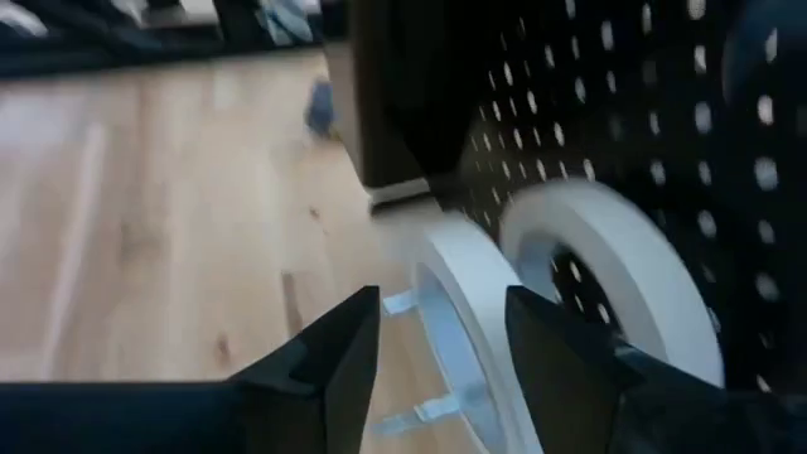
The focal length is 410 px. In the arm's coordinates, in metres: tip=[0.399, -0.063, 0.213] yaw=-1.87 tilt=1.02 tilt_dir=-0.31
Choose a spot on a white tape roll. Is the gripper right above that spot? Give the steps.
White tape roll: at (573, 213)
Where the gripper would land: (411, 447)
Error right in the picture ≈ 0.052 m
Error up in the picture ≈ 0.044 m
Picture right, in the arm's axes = (cos(yaw), sin(yaw)) = (cos(-1.87), sin(-1.87)) = (-0.295, -0.956)
Picture up, in the arm's axes = (-sin(yaw), cos(yaw)) = (0.956, -0.295)
Move = error right × picture right + error up × picture up = 0.052 × (-0.295, -0.956) + 0.044 × (0.956, -0.295) = (0.027, -0.063) m
New position = tip + move = (0.399, -0.063) + (0.027, -0.063) = (0.426, -0.126) m
Length of the move = √(0.027² + (-0.063)²) = 0.069 m
Lined up (within 0.02 m)? 0.069 ≥ 0.02, so no
